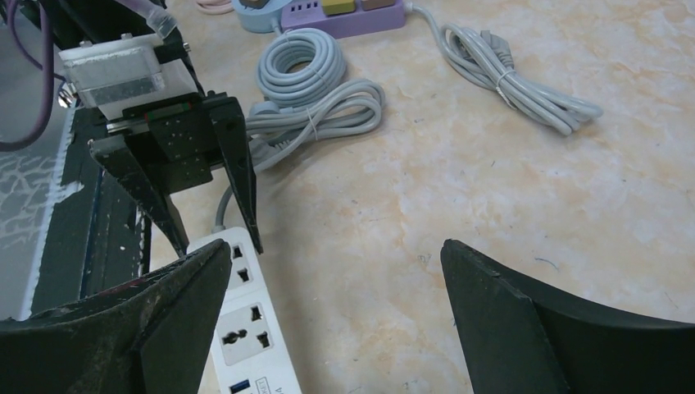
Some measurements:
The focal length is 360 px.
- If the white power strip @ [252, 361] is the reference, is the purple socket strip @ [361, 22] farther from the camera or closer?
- farther
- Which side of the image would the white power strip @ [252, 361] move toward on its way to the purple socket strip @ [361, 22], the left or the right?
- right
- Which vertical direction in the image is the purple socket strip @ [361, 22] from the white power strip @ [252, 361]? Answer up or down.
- up
